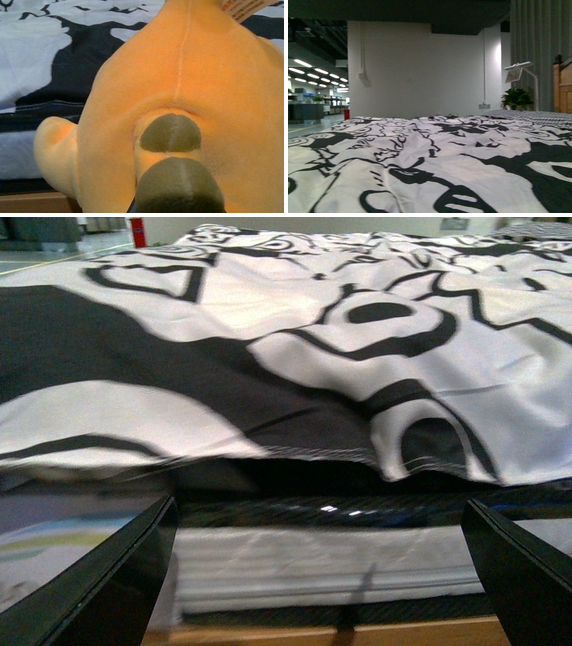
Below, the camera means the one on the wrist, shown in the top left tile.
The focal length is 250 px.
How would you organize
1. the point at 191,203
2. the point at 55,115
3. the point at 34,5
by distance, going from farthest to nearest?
the point at 34,5 > the point at 55,115 > the point at 191,203

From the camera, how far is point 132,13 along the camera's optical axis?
17.17 inches

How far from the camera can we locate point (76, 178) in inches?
4.72

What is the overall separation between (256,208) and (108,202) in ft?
0.20

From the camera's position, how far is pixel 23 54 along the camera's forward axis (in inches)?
9.38

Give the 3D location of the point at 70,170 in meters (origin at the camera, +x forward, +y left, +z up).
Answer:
(0.127, 0.037, -0.034)

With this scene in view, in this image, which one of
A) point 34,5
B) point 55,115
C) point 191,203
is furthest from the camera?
point 34,5

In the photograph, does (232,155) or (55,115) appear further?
(55,115)

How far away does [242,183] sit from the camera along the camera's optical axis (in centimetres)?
9.4

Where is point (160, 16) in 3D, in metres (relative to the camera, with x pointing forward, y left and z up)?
(0.136, -0.010, 0.050)

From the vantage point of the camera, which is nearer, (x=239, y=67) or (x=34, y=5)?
(x=239, y=67)

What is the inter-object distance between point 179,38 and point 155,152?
73 mm

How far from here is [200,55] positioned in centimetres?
11.7

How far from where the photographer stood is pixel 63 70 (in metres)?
0.22

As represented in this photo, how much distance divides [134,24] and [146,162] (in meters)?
0.34

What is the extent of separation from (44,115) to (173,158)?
168mm

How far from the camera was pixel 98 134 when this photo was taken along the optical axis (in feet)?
0.37

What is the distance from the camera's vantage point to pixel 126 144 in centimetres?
9.7

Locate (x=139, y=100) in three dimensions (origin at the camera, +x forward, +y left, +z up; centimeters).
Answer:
(10.4, 0.1, 0.3)

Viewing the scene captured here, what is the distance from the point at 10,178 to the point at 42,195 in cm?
3.3

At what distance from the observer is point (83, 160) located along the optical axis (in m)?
0.12

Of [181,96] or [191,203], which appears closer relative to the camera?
[191,203]

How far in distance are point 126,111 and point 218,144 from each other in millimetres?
40
